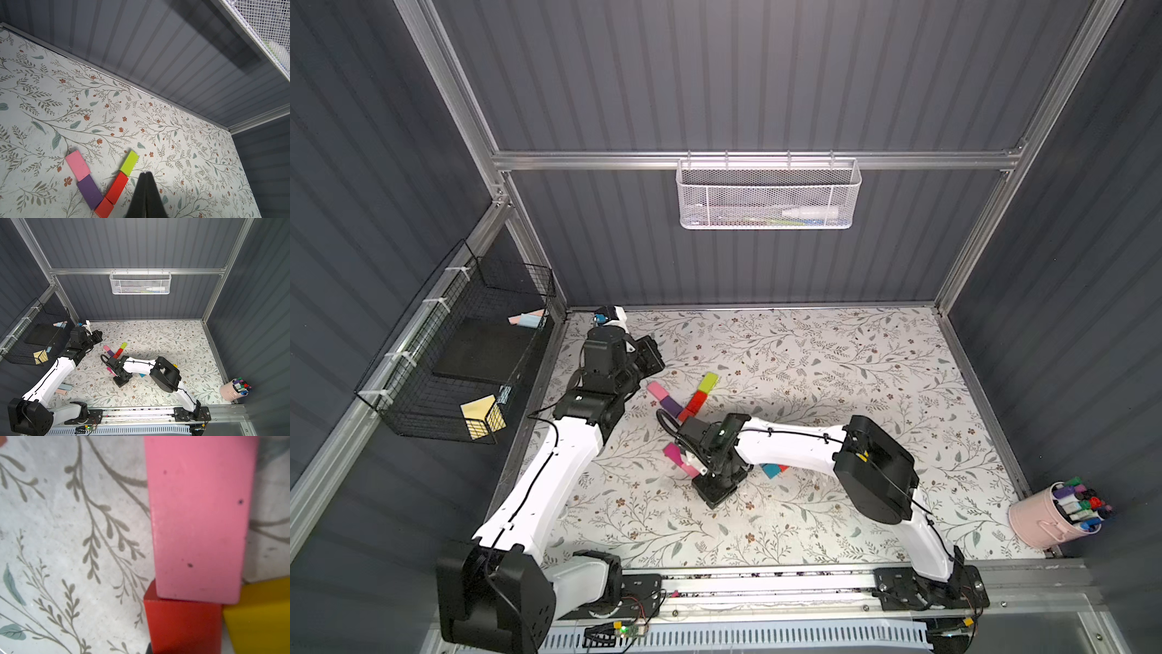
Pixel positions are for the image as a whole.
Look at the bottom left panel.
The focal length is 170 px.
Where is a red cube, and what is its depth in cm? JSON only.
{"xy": [184, 631], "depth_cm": 6.7}
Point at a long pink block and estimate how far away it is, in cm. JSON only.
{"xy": [200, 498], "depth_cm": 4.7}
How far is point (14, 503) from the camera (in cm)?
8.2
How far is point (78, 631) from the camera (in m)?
0.107
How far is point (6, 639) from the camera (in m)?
0.133
